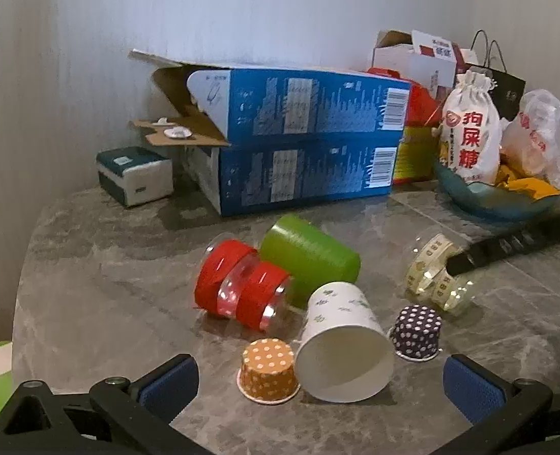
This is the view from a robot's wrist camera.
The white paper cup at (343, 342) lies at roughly 9.3 inches from the camera.
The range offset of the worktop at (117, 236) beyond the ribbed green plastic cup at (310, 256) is 5.4 inches.
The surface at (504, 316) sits 13.7 inches from the camera.
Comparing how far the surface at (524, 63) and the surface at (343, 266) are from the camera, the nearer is the surface at (343, 266).
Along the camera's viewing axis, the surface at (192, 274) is 15.9 inches out.
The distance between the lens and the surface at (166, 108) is 26.1 inches.
